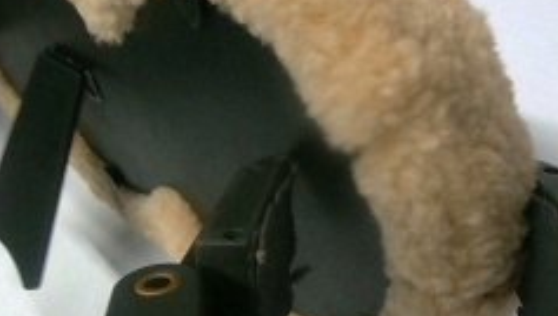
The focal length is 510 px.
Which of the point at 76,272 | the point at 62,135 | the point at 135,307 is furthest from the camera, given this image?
the point at 76,272

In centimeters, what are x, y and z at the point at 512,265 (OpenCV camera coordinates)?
(4.1, 1.9, 8.5)

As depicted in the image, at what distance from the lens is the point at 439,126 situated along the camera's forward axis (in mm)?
76

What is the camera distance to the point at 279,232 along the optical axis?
8.7 centimetres

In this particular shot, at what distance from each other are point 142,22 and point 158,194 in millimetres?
88

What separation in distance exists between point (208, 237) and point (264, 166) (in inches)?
1.00

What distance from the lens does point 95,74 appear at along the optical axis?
0.186 m

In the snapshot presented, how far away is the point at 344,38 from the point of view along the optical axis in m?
0.075

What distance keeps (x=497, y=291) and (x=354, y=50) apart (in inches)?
1.94

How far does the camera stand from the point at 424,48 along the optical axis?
74 millimetres

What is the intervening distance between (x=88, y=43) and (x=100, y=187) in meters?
0.076

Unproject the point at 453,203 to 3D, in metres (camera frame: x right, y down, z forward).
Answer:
(0.028, 0.007, 0.079)

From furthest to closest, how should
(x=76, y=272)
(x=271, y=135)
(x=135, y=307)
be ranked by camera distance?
(x=76, y=272) > (x=271, y=135) > (x=135, y=307)

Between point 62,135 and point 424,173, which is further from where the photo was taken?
point 62,135

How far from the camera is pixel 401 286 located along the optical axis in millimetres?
90

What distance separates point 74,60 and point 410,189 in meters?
0.151

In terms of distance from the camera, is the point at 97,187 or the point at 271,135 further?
the point at 97,187

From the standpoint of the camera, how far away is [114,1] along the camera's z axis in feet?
0.351

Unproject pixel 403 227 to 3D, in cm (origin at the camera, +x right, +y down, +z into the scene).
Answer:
(2.1, 1.1, 8.2)

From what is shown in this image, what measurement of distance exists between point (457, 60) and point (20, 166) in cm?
17.4

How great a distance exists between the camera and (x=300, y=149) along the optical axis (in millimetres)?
102

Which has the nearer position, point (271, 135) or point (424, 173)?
point (424, 173)

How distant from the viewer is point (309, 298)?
0.452 ft
